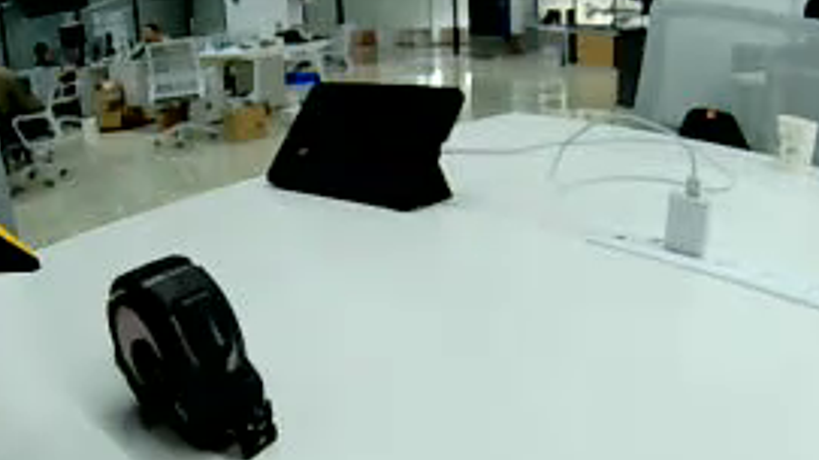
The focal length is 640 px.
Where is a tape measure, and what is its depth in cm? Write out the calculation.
Position in the image: (185, 349)
Edge pixels: (146, 264), (220, 449)
Span in the image = √((220 − 146)² + (449 − 264)²) = 199 px
Actual span ≈ 9.9 cm
Depth = focal length × actual span ÷ span in the image = 640 × 9.9 ÷ 199 = 31.8 cm
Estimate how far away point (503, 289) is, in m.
0.460
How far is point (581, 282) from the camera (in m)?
0.465
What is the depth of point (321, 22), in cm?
510.6
